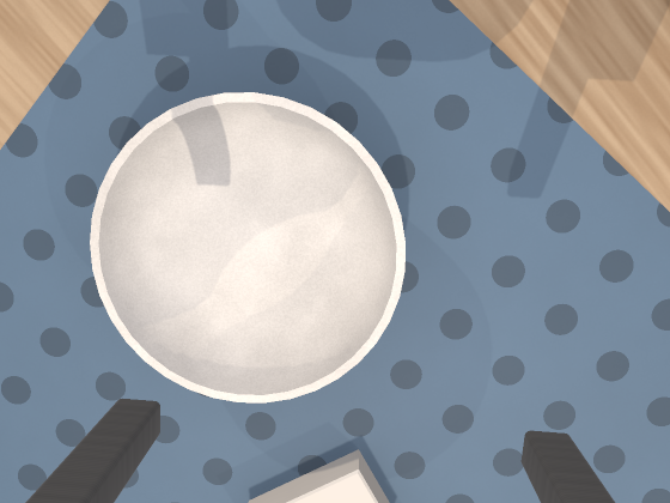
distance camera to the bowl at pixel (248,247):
224 mm.
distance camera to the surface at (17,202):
228 mm.
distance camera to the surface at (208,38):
213 mm.
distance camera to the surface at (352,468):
232 mm.
